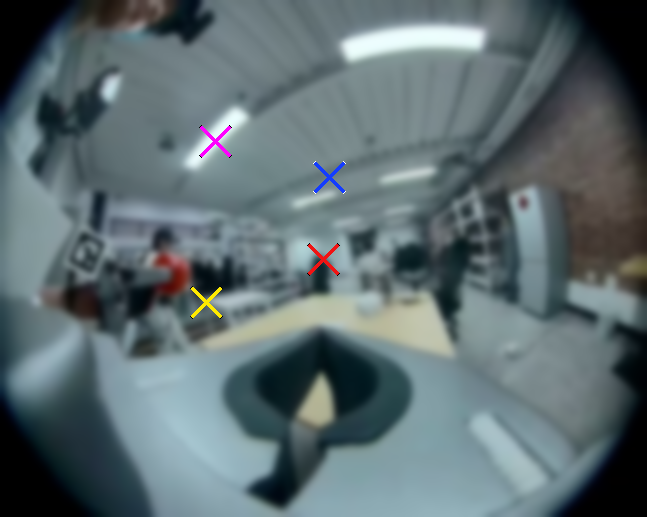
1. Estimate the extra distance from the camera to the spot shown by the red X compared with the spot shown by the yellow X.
5.7 ft.
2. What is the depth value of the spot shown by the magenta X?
4.0 ft.
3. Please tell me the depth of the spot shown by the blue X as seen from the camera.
9.5 ft.
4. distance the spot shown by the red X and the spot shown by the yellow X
7.4 ft.
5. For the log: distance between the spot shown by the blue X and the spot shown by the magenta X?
7.0 ft.
